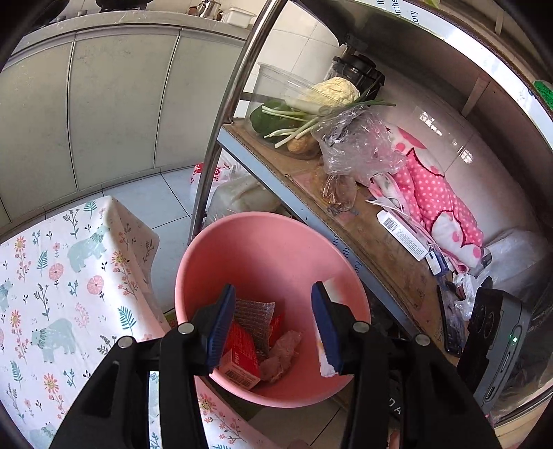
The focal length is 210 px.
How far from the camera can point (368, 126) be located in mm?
367

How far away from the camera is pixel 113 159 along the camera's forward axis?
0.66m

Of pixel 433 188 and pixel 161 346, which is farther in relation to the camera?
pixel 433 188

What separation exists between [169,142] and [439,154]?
1.05 meters

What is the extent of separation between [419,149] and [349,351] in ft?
1.94

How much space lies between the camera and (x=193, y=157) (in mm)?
1008

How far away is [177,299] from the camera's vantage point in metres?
0.16

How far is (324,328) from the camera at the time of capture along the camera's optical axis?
0.09 m

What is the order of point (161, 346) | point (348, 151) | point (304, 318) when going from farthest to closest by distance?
1. point (304, 318)
2. point (348, 151)
3. point (161, 346)

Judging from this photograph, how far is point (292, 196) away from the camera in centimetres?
37.0

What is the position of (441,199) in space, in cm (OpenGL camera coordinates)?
(42.0, 9.0, -41.2)

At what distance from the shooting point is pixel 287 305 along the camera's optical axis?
1.212 feet

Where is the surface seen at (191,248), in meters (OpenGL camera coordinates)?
(-0.080, -0.013, -0.192)

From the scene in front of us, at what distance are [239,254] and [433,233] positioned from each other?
1.564 ft

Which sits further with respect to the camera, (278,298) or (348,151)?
(278,298)

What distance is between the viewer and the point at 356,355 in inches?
2.59

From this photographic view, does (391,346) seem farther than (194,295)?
No

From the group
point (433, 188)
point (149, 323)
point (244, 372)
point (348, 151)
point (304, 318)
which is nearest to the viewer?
point (149, 323)

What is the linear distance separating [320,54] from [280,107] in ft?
1.58

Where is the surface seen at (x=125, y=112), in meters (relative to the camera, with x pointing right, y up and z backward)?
(-0.561, 0.461, -0.552)

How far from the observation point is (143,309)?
0.551ft

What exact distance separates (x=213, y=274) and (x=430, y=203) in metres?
0.51

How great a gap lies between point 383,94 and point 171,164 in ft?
3.17
